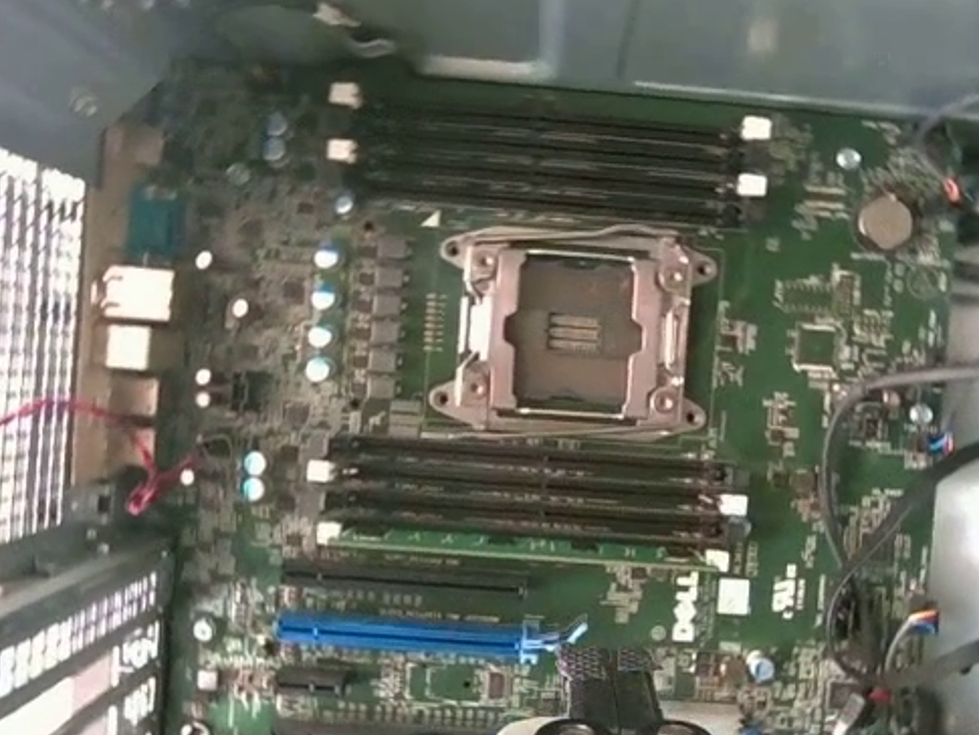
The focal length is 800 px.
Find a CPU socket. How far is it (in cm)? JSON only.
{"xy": [574, 320], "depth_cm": 29.9}
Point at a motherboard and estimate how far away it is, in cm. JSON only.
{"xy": [523, 340], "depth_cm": 29.6}
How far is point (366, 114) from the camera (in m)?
0.291
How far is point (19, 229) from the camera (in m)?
0.228
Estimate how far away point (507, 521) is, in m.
0.298
